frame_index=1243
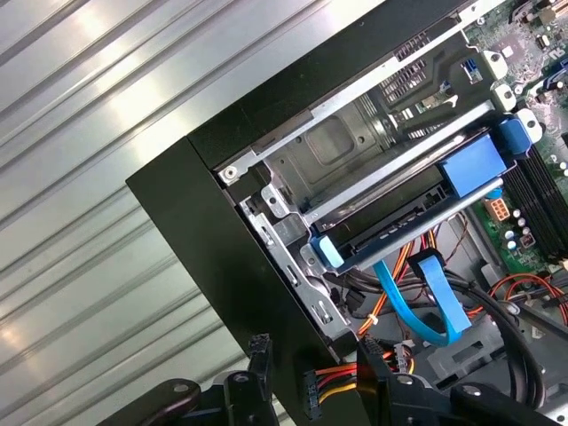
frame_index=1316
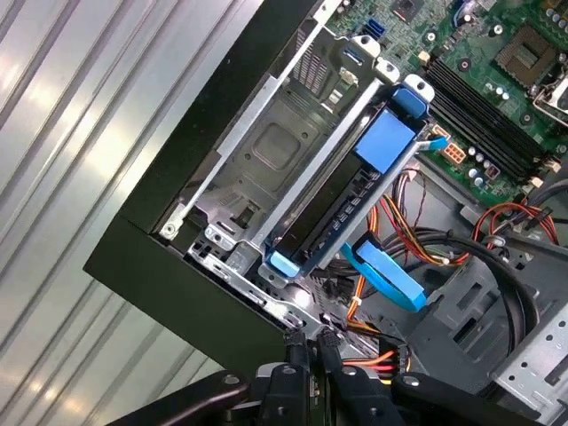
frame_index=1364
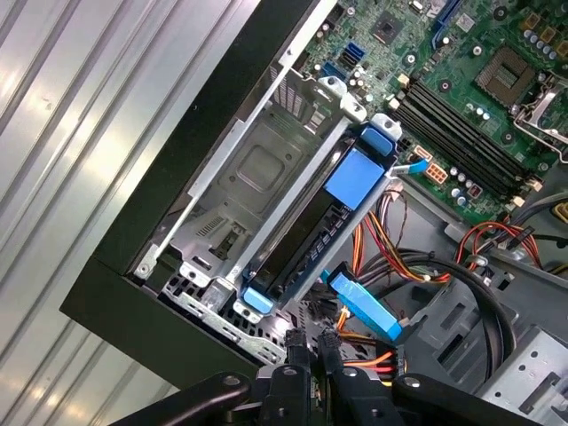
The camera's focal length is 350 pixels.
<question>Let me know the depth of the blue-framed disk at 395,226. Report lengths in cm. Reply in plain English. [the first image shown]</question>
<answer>Around 18.1 cm.</answer>
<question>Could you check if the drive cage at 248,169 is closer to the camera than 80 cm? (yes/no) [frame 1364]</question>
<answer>Yes</answer>
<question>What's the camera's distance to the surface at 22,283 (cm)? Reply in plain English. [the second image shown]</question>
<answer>The surface at 22,283 sits about 35.1 cm away.</answer>
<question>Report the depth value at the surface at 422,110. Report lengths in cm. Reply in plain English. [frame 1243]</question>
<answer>Somewhere near 25.6 cm.</answer>
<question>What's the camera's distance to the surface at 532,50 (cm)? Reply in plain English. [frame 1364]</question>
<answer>Roughly 31.4 cm.</answer>
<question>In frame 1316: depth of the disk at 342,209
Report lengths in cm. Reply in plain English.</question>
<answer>Looks like 18.9 cm.</answer>
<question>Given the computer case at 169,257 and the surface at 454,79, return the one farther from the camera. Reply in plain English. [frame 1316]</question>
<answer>The surface at 454,79.</answer>
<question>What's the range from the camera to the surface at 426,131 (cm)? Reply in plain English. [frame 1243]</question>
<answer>24.4 cm from the camera.</answer>
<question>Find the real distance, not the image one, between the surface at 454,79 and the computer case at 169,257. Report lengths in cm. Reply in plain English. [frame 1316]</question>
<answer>Around 28.2 cm.</answer>
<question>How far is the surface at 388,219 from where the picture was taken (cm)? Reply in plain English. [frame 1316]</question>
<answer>Maybe 29.6 cm.</answer>
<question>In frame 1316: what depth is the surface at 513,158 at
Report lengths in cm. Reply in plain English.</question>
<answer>Approximately 31.5 cm.</answer>
